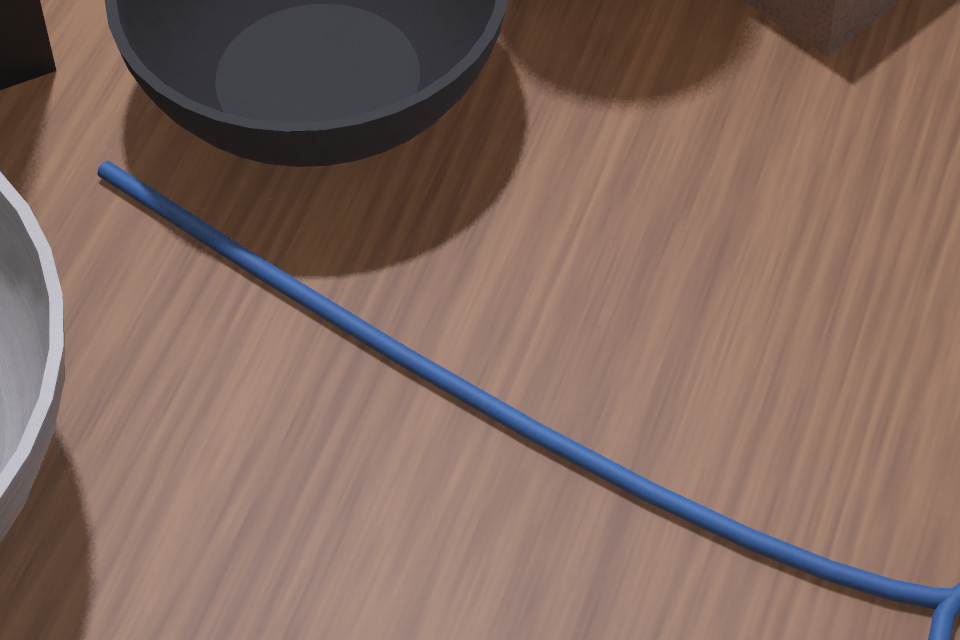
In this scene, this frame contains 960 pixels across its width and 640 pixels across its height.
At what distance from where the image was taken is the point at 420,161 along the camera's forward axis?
2.028 ft

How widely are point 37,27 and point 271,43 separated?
63 mm

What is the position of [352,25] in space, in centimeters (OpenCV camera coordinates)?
(-3.5, -8.1, 64.4)

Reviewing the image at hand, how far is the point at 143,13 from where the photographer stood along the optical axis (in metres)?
0.620

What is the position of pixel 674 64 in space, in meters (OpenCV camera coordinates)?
(0.053, -0.070, 0.638)

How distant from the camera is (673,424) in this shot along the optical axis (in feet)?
1.851

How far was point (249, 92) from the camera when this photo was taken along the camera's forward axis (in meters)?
0.629

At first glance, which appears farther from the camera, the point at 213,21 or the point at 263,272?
the point at 213,21

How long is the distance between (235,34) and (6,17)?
2.47 inches

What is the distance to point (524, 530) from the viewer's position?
546mm

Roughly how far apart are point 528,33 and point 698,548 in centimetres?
17.3

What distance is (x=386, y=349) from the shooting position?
57.5 cm

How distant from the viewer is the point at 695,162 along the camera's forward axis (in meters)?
0.616

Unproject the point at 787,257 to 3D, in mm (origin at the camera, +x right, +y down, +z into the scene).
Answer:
(78, -16, 595)

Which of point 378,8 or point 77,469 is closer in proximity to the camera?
point 77,469

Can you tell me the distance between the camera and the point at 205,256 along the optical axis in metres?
0.599

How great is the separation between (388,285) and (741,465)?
0.336 feet

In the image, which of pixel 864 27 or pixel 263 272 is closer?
pixel 263 272

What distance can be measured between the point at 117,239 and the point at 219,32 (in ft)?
0.235

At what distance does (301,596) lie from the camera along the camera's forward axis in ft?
1.760
